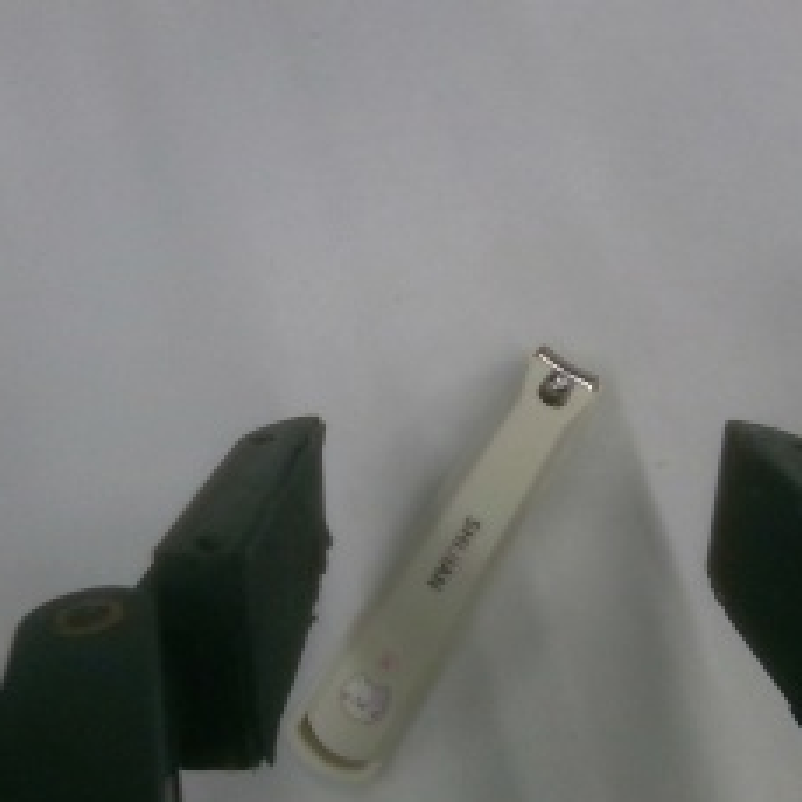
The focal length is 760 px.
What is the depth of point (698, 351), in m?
0.129
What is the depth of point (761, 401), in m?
0.127
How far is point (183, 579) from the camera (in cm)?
6.6
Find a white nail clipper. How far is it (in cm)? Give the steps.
Pixel: (383, 674)
Edge pixels: (325, 768), (566, 365)
Apparent size = sqrt((566 - 325)^2 + (768 - 365)^2) = 470 px
Actual size: about 6.8 cm
Depth = focal length * actual size / apparent size = 760 * 6.8 / 470 = 11.0 cm
